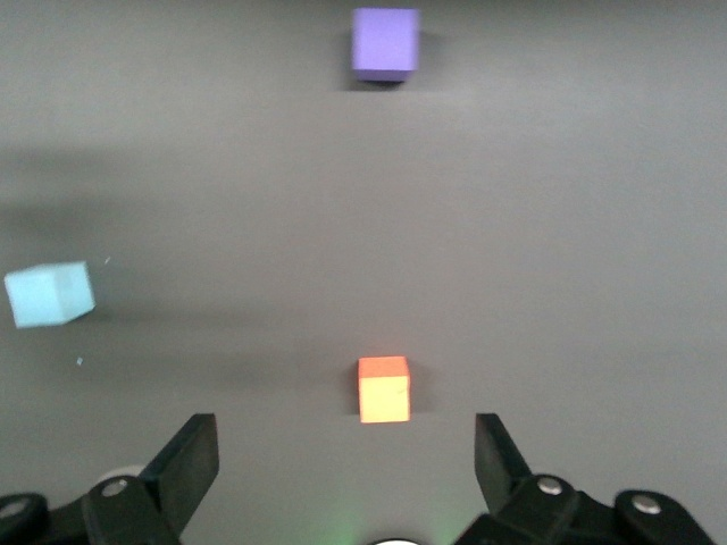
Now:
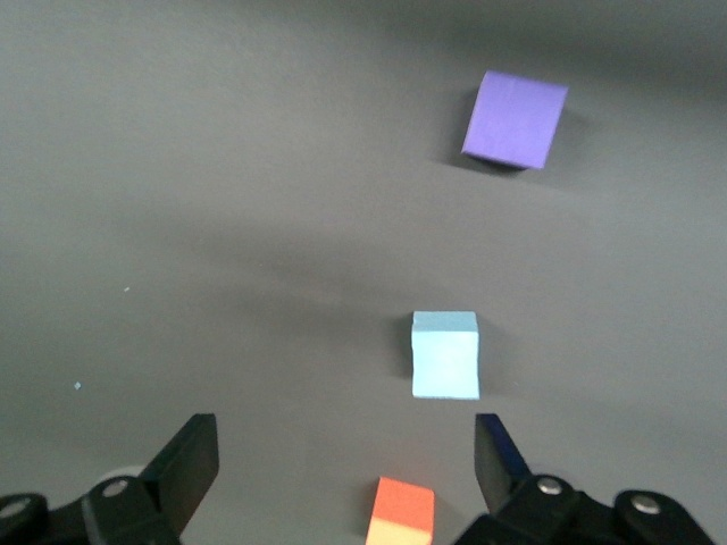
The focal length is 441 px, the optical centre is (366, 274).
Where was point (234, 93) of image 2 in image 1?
[166, 69]
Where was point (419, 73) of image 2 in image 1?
[310, 24]
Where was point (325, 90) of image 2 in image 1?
[240, 51]
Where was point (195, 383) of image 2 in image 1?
[187, 323]
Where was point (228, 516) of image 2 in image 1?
[241, 434]
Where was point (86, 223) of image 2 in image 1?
[57, 208]
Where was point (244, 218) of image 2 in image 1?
[198, 170]
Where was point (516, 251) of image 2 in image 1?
[415, 145]
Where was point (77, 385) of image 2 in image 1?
[78, 359]
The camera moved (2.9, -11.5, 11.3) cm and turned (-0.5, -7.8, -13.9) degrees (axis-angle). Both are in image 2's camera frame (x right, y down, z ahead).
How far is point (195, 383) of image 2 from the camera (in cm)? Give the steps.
In image 1: (187, 323)
Lens distortion: small
Without the rotation = (187, 323) rotated by (0.5, 7.8, 13.9) degrees = (248, 282)
Parallax in y = 282 − 383 = -101 px
Pixels from centre = 282 − 274 = 8 px
Depth = (focal length × move down − pixels from centre × move ahead) / parallax = (441 × (-11.5) − 8 × 11.3) / (-101) = (-5071.5 − 90.4) / (-101) = -5161.9 / (-101) = 51.1 cm
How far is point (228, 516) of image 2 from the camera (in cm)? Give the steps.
In image 1: (241, 434)
Lens distortion: small
Without the rotation = (241, 434) rotated by (0.5, 7.8, 13.9) degrees = (271, 398)
Parallax in y = 398 − 516 = -118 px
Pixels from centre = 398 − 274 = 124 px
Depth = (focal length × move down − pixels from centre × move ahead) / parallax = (441 × (-11.5) − 124 × 11.3) / (-118) = (-5071.5 − 1401.2) / (-118) = -6472.7 / (-118) = 54.9 cm
